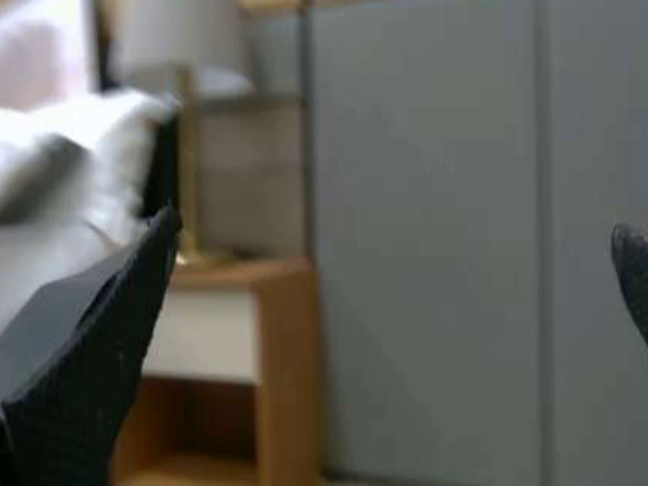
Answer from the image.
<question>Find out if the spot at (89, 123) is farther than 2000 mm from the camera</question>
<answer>no</answer>
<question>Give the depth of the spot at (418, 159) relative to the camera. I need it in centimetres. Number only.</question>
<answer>115.4</answer>
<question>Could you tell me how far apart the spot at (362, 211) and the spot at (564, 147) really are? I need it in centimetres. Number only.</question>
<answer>46.4</answer>
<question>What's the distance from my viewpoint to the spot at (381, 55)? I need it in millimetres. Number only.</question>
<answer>1176</answer>
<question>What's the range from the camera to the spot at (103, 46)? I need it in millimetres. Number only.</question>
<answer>1463</answer>
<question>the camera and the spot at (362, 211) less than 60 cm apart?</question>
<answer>no</answer>
